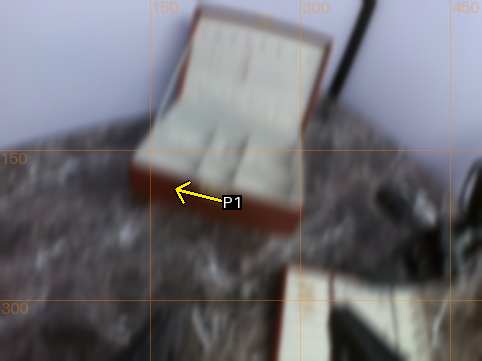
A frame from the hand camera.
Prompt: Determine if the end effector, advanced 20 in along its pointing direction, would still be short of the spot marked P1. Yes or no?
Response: no

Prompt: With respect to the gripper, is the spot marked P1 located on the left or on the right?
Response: left

